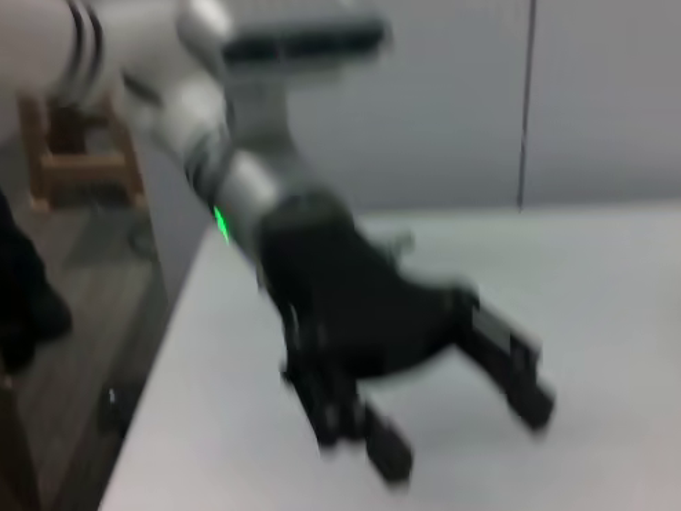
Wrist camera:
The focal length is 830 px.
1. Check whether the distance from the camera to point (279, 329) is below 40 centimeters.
No
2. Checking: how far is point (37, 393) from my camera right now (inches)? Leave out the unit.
69.3
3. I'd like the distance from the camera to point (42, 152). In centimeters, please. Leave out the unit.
233.3
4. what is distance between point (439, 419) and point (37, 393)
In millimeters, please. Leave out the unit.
1406
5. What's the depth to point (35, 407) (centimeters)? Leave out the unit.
172.3
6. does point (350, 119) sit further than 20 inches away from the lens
Yes
